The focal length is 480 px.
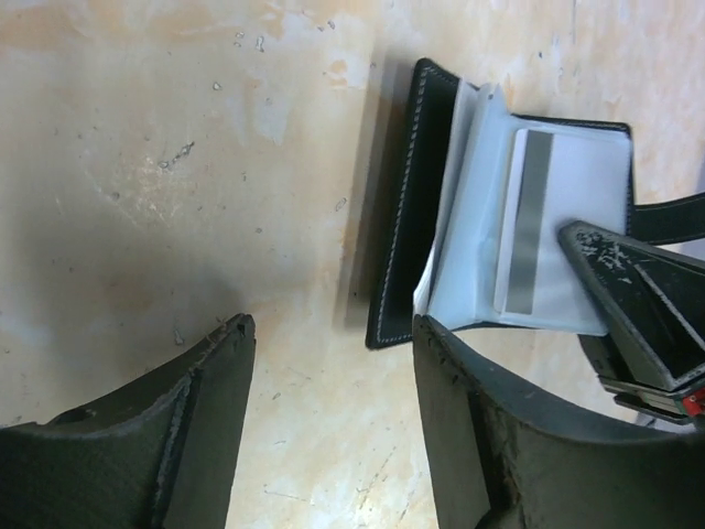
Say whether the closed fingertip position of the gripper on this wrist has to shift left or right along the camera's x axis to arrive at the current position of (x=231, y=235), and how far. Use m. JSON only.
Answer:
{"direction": "left", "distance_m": 0.029}

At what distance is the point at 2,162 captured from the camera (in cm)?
9.8

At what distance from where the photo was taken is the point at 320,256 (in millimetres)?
169

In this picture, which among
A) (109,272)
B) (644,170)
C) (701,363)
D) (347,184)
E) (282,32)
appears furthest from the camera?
(644,170)

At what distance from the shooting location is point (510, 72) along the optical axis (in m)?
0.23

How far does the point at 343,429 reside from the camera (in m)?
0.20

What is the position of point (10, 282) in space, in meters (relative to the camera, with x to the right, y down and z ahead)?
(-0.078, 0.004, 0.104)

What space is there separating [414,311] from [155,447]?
0.13 m

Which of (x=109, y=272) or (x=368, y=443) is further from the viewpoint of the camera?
(x=368, y=443)

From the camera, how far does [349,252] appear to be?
0.586 feet

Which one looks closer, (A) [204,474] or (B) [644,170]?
(A) [204,474]

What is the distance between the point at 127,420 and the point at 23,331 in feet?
0.20

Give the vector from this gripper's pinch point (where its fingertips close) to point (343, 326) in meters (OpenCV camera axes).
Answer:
(0.004, 0.005, 0.036)

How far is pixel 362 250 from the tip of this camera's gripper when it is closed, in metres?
0.04

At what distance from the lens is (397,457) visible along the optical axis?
0.760ft

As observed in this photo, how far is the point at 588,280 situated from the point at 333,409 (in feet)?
0.43

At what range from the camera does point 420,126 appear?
174mm

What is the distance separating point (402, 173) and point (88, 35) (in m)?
0.11

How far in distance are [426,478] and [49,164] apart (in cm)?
23.2

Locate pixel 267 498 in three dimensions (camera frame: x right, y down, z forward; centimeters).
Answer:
(-3.2, 8.8, 17.6)

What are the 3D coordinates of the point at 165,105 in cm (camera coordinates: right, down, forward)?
(-4.8, -4.1, 12.0)

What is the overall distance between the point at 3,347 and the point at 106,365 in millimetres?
25

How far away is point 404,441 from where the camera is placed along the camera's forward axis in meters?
0.23

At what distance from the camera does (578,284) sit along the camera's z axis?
0.23 meters

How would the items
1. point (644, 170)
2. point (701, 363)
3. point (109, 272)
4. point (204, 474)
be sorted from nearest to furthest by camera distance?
point (204, 474)
point (109, 272)
point (701, 363)
point (644, 170)

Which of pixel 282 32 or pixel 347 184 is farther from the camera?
pixel 347 184

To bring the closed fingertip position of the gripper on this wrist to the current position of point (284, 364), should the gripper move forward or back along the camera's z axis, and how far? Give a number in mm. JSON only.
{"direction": "forward", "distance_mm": 19}
